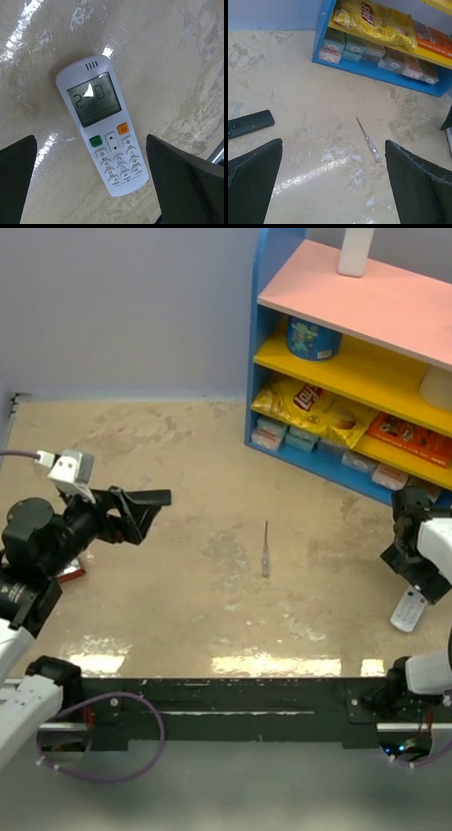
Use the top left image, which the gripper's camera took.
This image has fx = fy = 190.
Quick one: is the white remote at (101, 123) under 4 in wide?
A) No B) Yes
B)
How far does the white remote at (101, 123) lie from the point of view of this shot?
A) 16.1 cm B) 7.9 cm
A)
